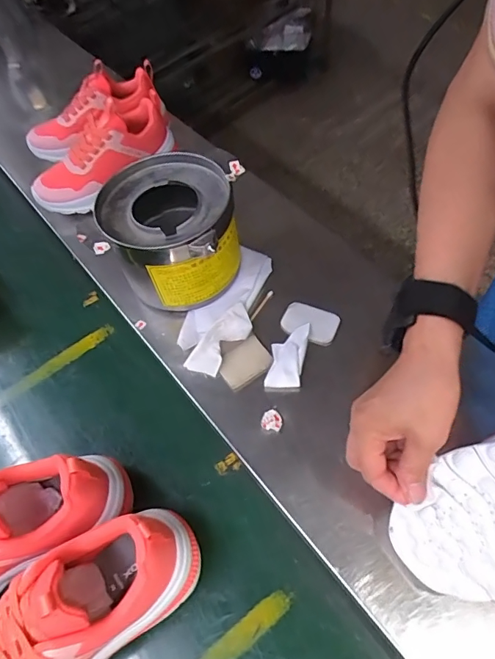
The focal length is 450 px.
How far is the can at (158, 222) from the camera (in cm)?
51.4
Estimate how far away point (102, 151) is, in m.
0.569
